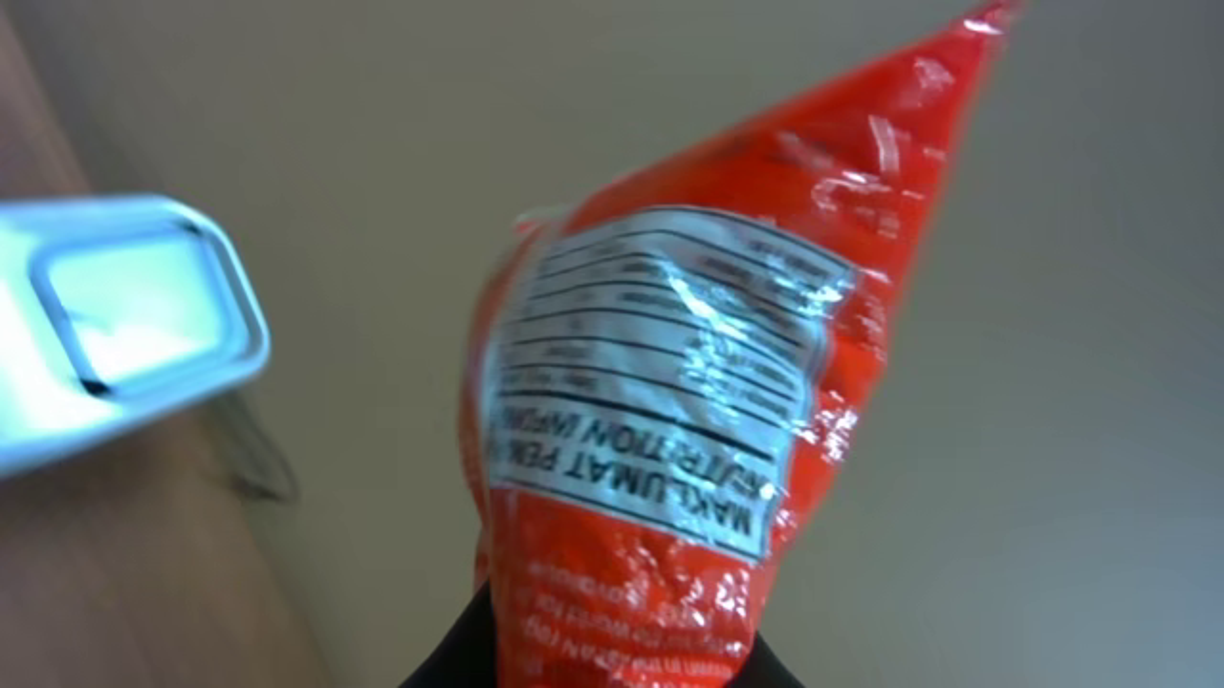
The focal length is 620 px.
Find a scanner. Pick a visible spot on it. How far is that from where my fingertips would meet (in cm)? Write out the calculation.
Where the fingertips would meet: at (604, 570), depth ~ 9.5 cm
Scanner: at (115, 327), depth ~ 25.7 cm
Ahead = object depth - fingertip depth = 25.7 - 9.5 = 16.2 cm
Right of the fingertips ~ -20.5 cm
Down from the fingertips ~ -4.1 cm
Distance = sqrt(ahead**2 + right**2 + down**2) = sqrt(16.2**2 + (-20.5)**2 + (-4.1)**2) = 26.4 cm
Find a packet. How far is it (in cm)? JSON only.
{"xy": [668, 421], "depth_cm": 6.4}
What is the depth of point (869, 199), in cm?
6.8
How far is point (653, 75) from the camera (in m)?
0.350
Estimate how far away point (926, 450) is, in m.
0.353
